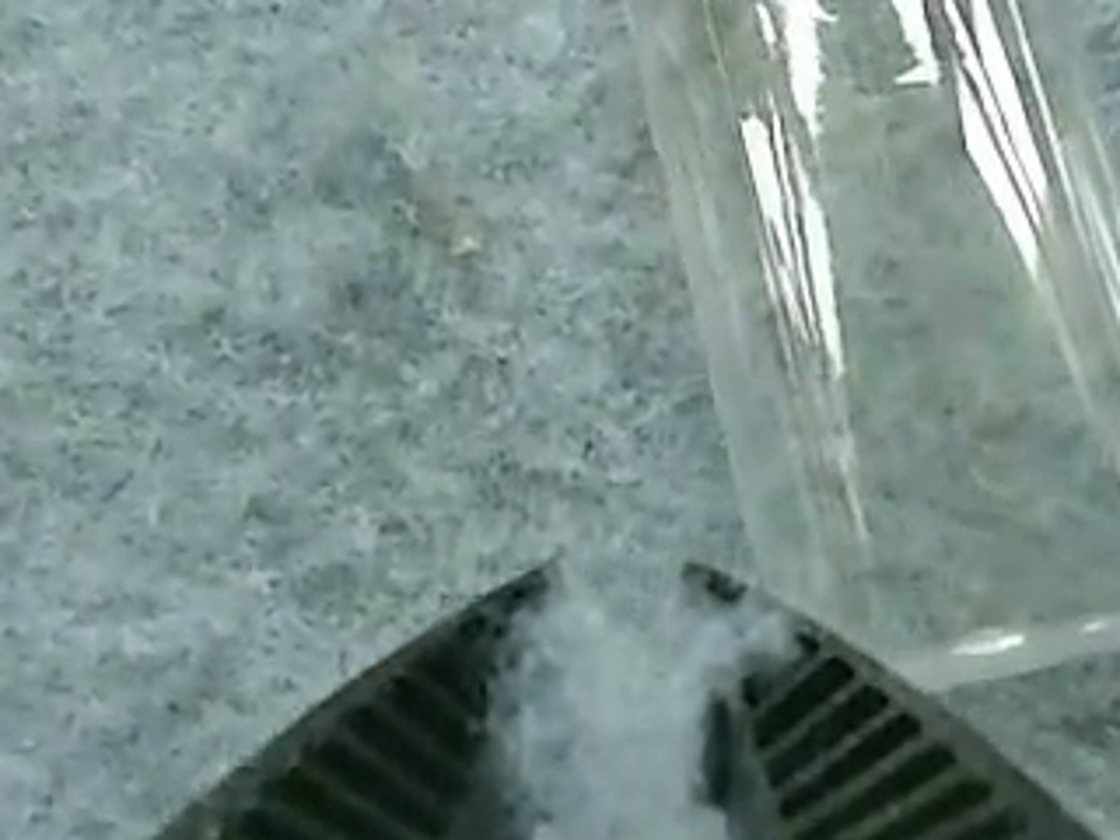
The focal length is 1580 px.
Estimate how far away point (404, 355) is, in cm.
16.9
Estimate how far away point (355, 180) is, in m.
0.17
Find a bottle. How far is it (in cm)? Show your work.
Location: (953, 400)
Endpoints: (665, 179), (1077, 67)
Size in pixels = √((1077 - 665)² + (179 - 67)²) = 427 px
Real size ≈ 4.8 cm
Depth = focal length × real size / size in pixels = 1580 × 4.8 / 427 = 17.8 cm
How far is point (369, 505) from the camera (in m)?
0.17
